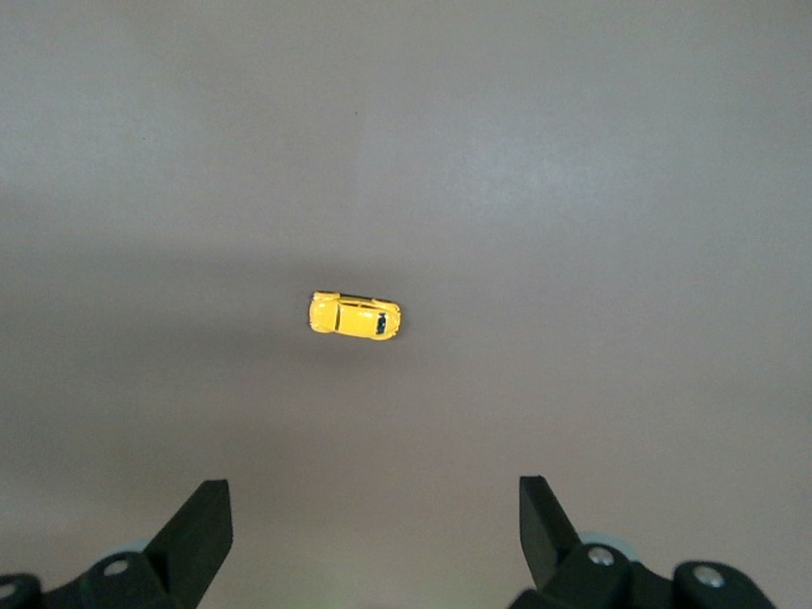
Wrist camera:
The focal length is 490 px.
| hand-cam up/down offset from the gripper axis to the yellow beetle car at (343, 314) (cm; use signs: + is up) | +0.7 |
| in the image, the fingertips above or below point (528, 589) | above |
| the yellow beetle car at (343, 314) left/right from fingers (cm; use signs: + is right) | -5.9 |
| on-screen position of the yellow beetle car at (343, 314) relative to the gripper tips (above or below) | above |
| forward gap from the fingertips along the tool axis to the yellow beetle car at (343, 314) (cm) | 38.7 |
